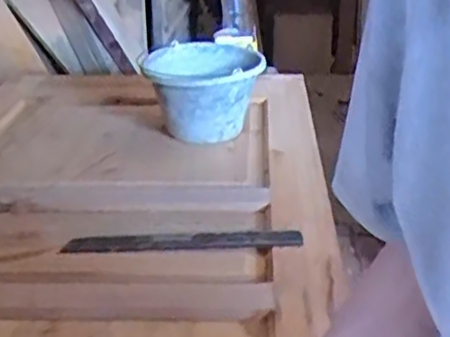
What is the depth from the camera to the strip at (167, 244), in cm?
104.1
